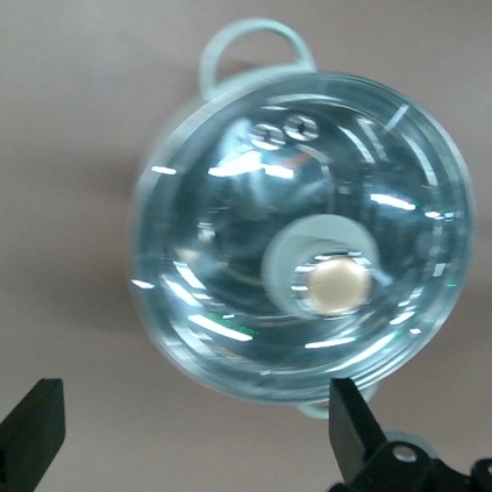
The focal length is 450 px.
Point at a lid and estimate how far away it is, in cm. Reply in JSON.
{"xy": [304, 230], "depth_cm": 29.0}
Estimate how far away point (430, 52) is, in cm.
42.6
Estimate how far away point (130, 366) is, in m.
0.459
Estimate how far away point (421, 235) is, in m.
0.327
